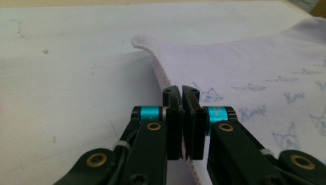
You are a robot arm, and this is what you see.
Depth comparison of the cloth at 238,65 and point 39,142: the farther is the cloth at 238,65.
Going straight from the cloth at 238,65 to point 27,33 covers 25.6 cm.
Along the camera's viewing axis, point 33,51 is 17.2 cm out.
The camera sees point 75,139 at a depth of 12.6 cm.
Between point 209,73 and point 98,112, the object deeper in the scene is point 209,73.
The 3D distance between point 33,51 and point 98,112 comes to 10.3 cm.
